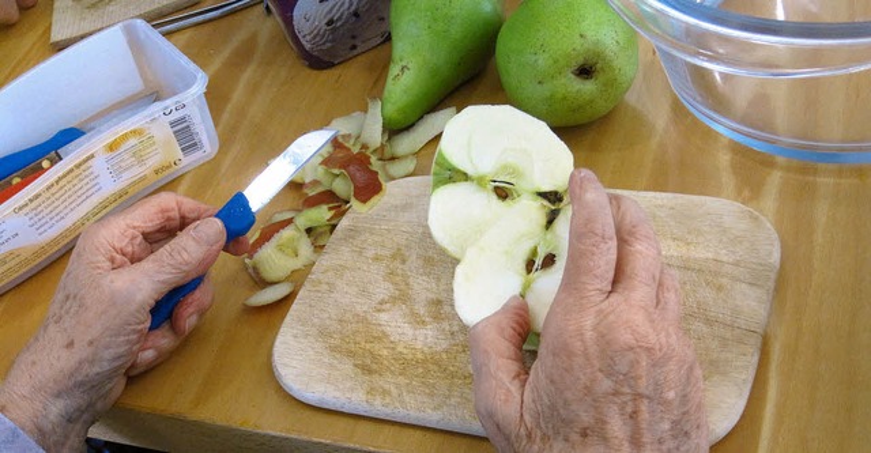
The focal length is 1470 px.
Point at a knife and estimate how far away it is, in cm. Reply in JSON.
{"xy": [249, 206], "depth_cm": 71.7}
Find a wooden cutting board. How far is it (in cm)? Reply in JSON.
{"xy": [419, 332], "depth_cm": 69.5}
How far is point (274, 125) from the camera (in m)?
0.823
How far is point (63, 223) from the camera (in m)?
0.753
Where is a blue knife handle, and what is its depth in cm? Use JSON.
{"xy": [234, 229], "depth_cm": 70.7}
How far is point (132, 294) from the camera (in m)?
0.673
